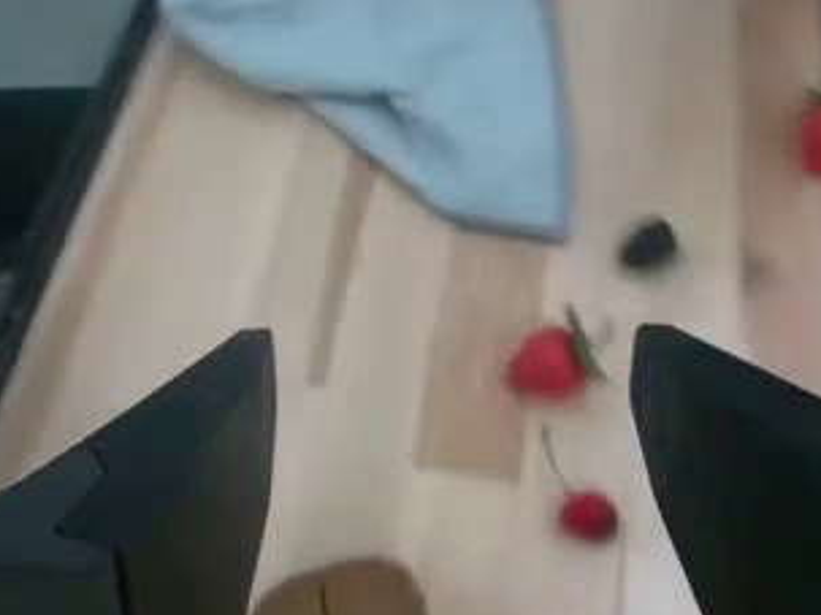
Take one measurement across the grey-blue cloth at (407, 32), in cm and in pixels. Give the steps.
Real size ≈ 20.6 cm
Endpoints: (173, 22), (555, 39)
Size in pixels = sqrt((555 - 173)^2 + (39 - 22)^2) = 382 px
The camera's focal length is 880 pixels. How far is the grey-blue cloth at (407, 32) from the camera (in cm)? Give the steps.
Distance = focal length * real size / size in pixels = 880 * 20.6 / 382 = 47.5 cm
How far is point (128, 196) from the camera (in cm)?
44.5
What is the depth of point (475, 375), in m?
0.39
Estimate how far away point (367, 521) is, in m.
0.36
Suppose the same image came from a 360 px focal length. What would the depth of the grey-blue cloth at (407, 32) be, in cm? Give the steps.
Distance = focal length * real size / size in pixels = 360 * 20.6 / 382 = 19.4 cm
